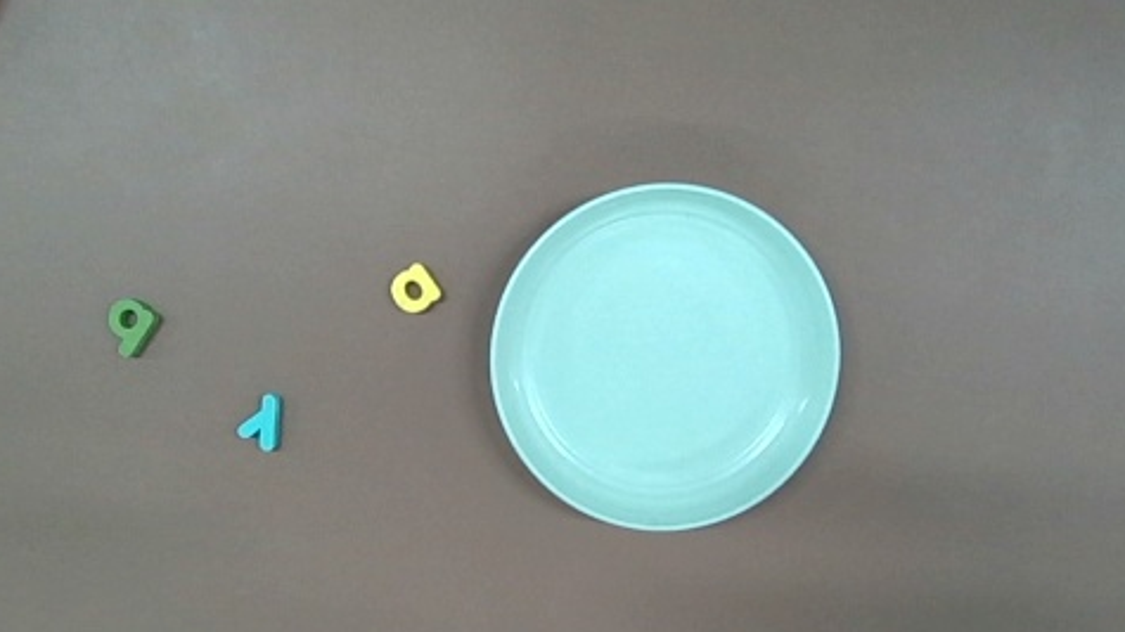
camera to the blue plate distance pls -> 21.3 inches
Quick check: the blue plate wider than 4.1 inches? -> yes
